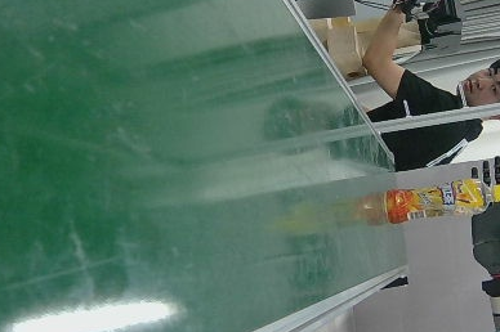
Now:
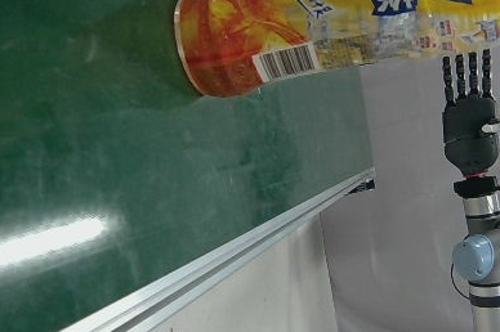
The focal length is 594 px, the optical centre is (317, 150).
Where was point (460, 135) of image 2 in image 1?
[487, 238]
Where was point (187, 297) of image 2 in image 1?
[310, 328]
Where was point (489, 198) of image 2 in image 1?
out of view
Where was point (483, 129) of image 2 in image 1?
out of view
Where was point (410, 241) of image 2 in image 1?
out of view
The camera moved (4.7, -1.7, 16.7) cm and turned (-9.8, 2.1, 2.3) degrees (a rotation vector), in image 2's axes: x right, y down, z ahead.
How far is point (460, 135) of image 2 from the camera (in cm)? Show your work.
In image 1: (487, 238)
Lens distortion: small
Without the rotation = (487, 238) rotated by (9.8, -2.1, -2.3) degrees = (463, 129)
Shift in y = 129 - 135 = -6 px, too small to triangulate
Estimated depth ≈ 122.9 cm
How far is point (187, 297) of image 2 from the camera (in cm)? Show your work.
In image 1: (310, 328)
Lens distortion: small
Without the rotation = (310, 328) rotated by (9.8, -2.1, -2.3) degrees = (294, 222)
Shift in x = 294 - 187 = 107 px
Pixels from centre = 294 - 317 = -23 px
Depth = (focal length · move right - pixels from centre · move ahead) / shift = (594 · 4.7 - (-23) · 16.7) / 107 = (2791.8 - (-384.1)) / 107 = 3175.9 / 107 = 29.7 cm
